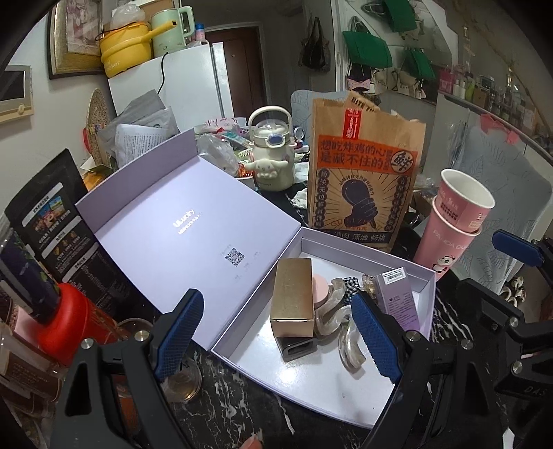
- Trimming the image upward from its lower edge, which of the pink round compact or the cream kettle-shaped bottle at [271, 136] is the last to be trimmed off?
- the cream kettle-shaped bottle
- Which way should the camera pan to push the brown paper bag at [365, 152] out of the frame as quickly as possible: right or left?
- left
